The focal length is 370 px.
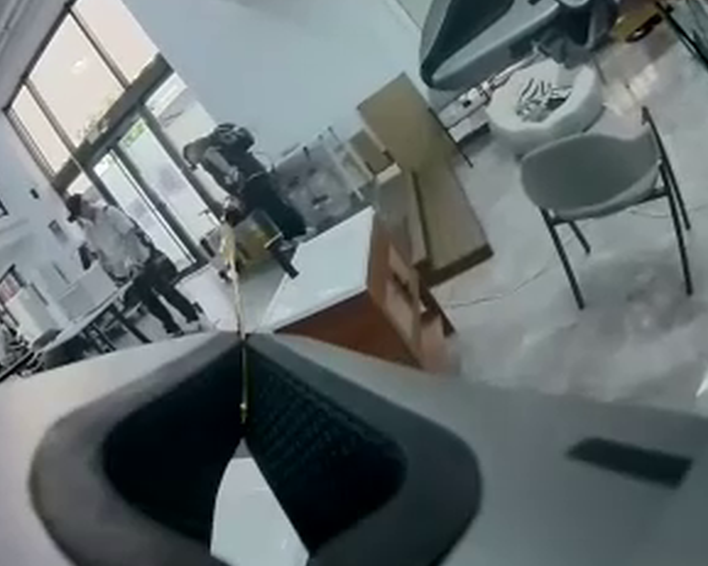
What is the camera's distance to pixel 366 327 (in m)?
1.228

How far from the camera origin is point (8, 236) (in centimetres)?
456.1

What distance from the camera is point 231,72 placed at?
10.866 ft

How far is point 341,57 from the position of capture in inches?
126.23

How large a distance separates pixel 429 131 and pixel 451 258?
1.847m

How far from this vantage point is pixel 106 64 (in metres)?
3.535

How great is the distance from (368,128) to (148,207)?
3321 millimetres

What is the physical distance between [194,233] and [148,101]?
1978 millimetres

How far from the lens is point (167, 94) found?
3774 mm

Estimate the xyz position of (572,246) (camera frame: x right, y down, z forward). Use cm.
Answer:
(106.6, -12.4, 181.8)

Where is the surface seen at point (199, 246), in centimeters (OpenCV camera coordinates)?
(-212.7, -44.2, 489.8)

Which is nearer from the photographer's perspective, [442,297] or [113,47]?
[442,297]

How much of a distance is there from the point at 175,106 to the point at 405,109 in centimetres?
284.6

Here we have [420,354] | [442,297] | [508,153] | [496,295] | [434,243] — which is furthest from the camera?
[508,153]

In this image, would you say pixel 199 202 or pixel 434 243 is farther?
pixel 199 202

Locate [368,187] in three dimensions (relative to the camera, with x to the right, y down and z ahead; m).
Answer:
(0.165, -0.911, 3.599)

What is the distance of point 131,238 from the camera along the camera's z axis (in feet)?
9.160

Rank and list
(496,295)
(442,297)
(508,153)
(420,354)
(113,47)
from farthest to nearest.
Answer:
(113,47) > (508,153) > (442,297) > (496,295) > (420,354)

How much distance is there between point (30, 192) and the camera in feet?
14.641

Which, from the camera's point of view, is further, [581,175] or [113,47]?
[113,47]

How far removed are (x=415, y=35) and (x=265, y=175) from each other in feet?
6.532

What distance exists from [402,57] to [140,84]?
3.281 m

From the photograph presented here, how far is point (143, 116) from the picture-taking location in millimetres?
3916
